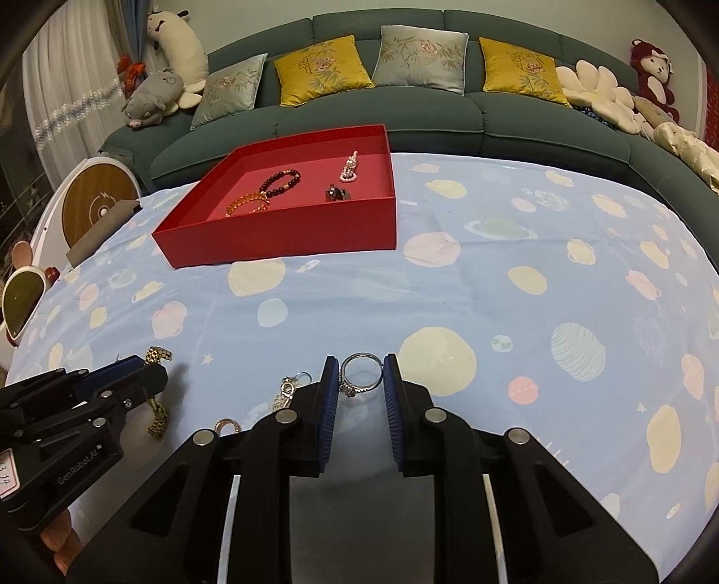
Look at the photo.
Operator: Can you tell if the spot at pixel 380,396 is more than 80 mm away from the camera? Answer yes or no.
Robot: Yes
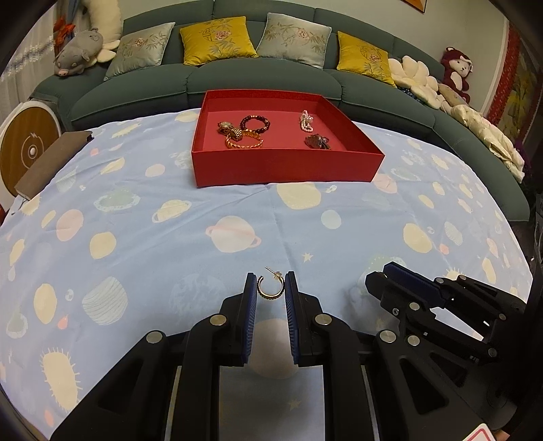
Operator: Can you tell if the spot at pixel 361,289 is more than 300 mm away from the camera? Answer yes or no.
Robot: No
